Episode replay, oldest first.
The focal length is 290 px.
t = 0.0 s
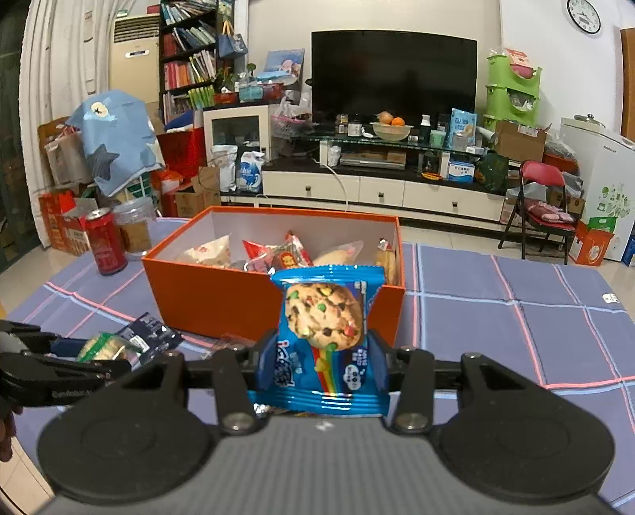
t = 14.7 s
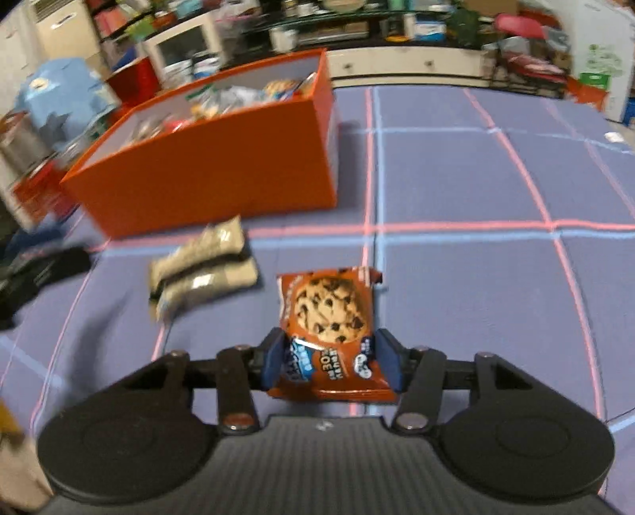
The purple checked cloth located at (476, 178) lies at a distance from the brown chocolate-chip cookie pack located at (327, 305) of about 0.7 feet.
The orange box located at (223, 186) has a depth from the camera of 0.8 feet.
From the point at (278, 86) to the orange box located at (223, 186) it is 0.4 feet.
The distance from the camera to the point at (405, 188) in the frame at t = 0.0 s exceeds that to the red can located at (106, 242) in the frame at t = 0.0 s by 3.5 feet.
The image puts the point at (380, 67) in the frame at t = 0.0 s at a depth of 4.8 feet.
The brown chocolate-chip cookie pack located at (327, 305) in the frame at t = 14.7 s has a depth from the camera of 0.5 feet.
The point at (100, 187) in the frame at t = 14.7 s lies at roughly 0.7 feet from the camera.
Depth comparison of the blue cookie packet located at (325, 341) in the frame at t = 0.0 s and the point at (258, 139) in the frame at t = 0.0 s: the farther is the point at (258, 139) in the frame at t = 0.0 s.
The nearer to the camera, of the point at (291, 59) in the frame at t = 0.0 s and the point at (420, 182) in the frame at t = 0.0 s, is the point at (420, 182) in the frame at t = 0.0 s.
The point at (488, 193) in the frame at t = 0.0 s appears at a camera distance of 4.5 feet.
